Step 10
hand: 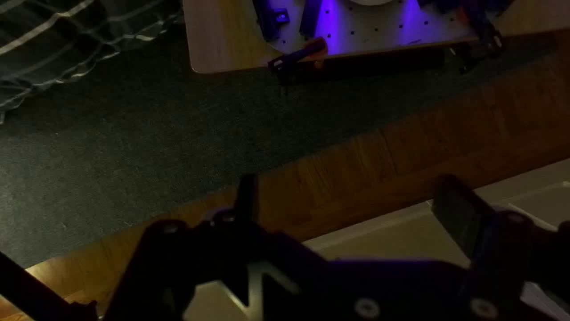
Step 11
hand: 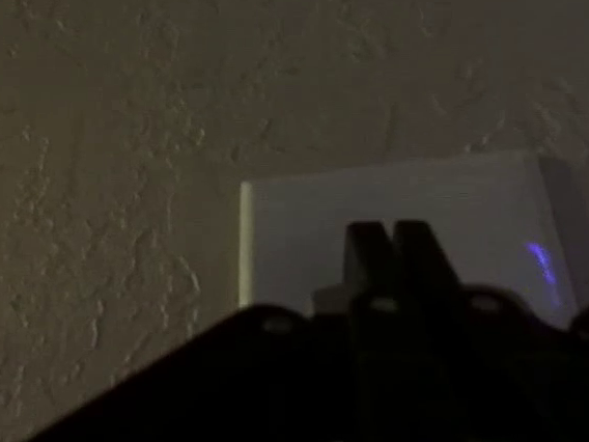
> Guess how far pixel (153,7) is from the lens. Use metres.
0.27 m.
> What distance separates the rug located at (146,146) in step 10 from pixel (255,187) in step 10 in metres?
1.70 m.
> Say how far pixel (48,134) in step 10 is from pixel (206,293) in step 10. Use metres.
1.21 m.
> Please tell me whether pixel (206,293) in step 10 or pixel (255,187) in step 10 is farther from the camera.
Pixel (206,293) in step 10.
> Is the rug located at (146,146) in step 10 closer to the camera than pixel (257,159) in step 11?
No.
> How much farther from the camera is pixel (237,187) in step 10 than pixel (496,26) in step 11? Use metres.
1.41 m.
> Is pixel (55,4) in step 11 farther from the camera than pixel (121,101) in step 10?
No.
